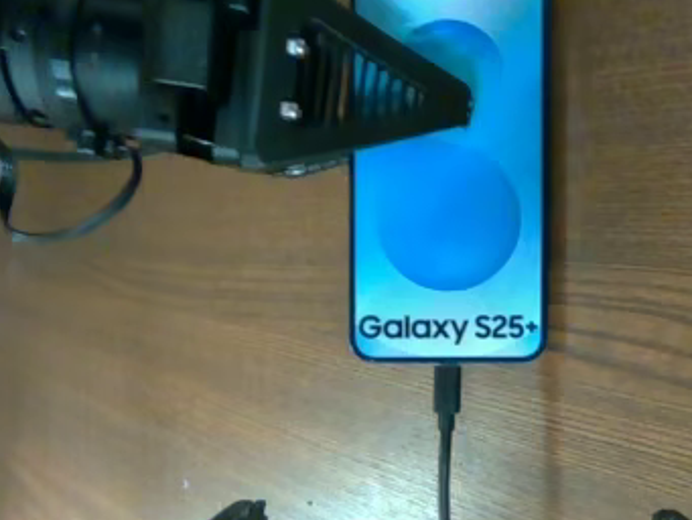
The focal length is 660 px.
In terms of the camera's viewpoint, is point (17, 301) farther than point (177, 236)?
Yes

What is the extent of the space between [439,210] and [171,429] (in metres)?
0.319

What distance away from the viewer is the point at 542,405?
251 millimetres

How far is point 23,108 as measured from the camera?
0.256 meters

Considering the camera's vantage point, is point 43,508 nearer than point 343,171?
No

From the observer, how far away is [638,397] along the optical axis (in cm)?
21.9

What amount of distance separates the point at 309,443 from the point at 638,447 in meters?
0.196

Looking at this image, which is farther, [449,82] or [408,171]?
[408,171]

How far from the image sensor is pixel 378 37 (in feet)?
0.761

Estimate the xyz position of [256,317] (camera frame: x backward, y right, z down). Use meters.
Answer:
(-0.412, -0.052, 0.035)

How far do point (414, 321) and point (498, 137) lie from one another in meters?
0.078

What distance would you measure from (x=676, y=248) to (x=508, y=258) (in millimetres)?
62

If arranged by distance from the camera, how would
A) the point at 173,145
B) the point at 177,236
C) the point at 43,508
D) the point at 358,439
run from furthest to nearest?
the point at 43,508, the point at 177,236, the point at 358,439, the point at 173,145

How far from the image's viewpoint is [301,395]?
374 mm

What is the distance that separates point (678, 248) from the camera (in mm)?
211

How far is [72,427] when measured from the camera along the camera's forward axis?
64.2 cm

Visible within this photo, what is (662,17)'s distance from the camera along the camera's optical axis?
8.69 inches

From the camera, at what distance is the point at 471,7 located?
252mm

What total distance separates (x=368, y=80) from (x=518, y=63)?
60 mm

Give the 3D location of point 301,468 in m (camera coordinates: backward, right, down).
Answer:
(-0.372, -0.024, 0.116)

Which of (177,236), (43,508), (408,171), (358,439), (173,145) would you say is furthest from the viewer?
(43,508)

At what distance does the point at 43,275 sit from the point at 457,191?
56.9cm

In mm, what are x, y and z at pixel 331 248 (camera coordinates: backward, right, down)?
(-358, -6, -6)
